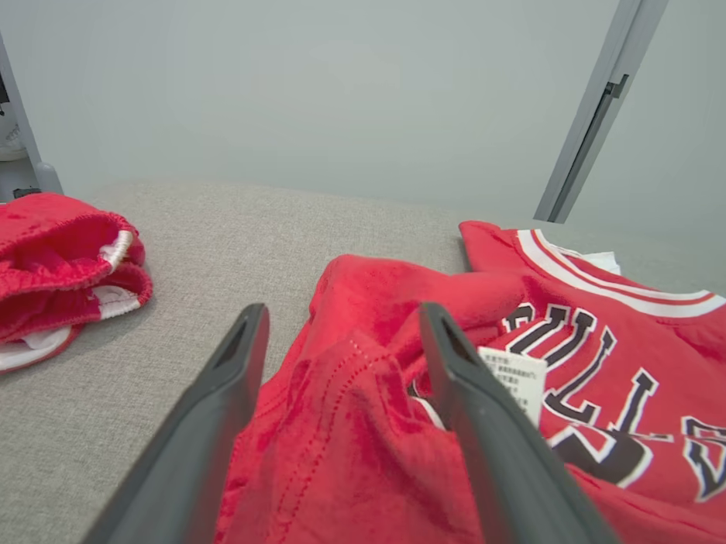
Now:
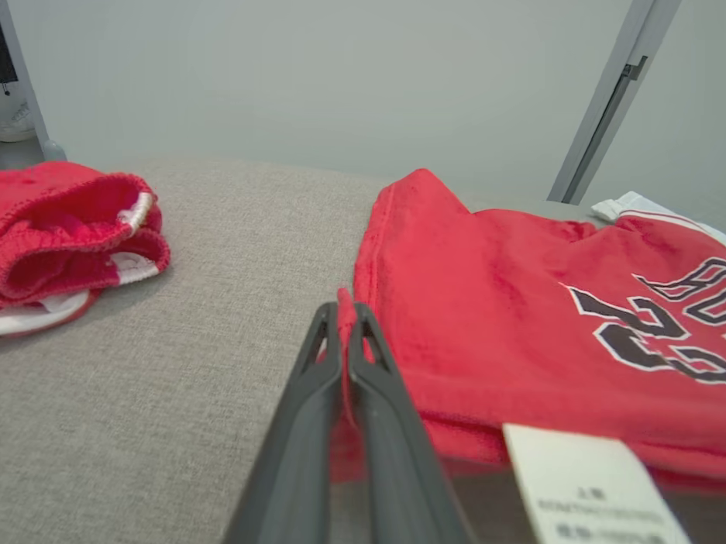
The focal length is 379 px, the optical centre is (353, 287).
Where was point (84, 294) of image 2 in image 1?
[65, 330]
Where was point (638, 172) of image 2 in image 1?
[624, 187]
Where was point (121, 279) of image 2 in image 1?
[102, 314]
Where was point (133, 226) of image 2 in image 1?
[113, 264]
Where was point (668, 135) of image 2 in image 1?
[651, 150]
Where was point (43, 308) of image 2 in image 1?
[25, 345]
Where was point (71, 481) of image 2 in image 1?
[48, 523]
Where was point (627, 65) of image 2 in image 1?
[609, 83]
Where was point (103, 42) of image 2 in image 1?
[94, 66]
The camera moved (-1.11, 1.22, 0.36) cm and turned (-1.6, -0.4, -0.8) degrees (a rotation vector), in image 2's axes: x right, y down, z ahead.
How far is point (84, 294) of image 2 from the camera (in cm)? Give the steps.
Same point in image 1: (65, 330)
Lens distortion: small
Without the rotation = (65, 330) rotated by (1.6, 0.4, 0.8) degrees = (69, 315)
Parallax in y = 315 - 294 = 21 px
Pixels from centre = 315 - 287 = 28 px
Depth = (focal length * move down - pixels from centre * move ahead) / parallax = (379 * 1.22 - 28 * 0.36) / 21 = (462.38 - 10.08) / 21 = 452.3 / 21 = 21.5 cm
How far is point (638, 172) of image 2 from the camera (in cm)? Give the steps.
Same point in image 1: (624, 187)
Lens distortion: too large to triangulate
Estimated depth ~ 65.1 cm
